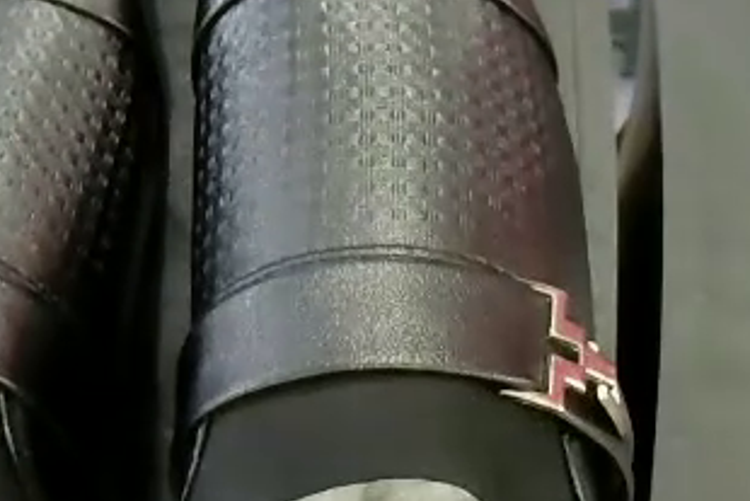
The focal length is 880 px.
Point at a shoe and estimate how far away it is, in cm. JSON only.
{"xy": [395, 383], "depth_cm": 12.8}
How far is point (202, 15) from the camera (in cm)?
18.8
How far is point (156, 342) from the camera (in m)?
0.224
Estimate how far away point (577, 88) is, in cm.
20.6
